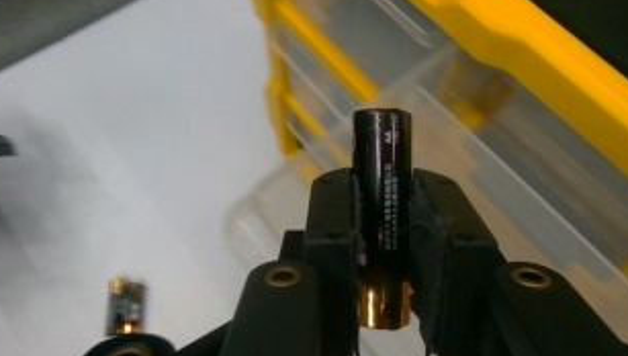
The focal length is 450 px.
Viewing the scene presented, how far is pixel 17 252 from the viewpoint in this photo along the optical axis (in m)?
0.429

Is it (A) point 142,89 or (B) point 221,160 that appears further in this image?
(A) point 142,89

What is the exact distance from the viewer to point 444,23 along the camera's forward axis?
144 mm

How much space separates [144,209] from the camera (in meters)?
0.444

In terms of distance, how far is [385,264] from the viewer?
10.2 centimetres

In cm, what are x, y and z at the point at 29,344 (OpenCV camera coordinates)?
(-24.6, 14.5, 39.5)

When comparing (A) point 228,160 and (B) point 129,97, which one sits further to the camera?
(B) point 129,97

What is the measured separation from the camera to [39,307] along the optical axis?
0.408 m

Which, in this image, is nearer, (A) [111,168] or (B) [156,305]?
(B) [156,305]

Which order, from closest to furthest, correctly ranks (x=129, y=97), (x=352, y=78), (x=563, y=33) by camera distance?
(x=563, y=33), (x=352, y=78), (x=129, y=97)

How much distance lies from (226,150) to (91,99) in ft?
0.542

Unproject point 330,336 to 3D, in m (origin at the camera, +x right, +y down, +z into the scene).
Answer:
(0.003, 0.029, 0.080)

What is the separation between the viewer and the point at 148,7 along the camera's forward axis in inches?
21.78

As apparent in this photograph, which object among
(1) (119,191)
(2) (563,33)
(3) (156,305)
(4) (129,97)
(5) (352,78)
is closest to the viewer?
(2) (563,33)

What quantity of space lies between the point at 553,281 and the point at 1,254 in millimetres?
492

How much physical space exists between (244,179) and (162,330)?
15.9cm

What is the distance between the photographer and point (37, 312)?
15.98 inches

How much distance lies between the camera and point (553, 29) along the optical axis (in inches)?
5.01

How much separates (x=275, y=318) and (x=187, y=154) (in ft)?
1.405

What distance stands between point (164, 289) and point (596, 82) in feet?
1.261

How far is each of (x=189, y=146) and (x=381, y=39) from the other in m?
0.315

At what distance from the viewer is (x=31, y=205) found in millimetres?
448

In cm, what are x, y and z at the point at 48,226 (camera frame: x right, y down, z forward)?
(-25.5, 4.6, 43.9)
